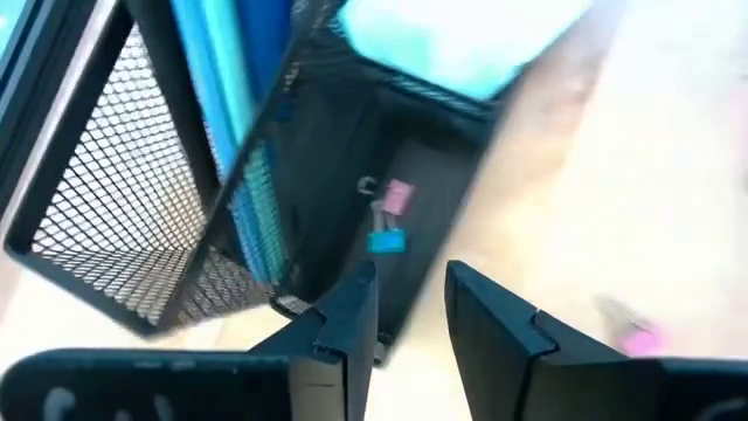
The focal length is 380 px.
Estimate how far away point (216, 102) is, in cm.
10.0
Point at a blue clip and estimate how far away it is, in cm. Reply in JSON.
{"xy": [388, 243], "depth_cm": 17.4}
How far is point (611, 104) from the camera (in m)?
0.17
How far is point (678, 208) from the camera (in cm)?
15.8
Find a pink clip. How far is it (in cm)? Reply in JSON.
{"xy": [397, 195], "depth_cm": 17.4}
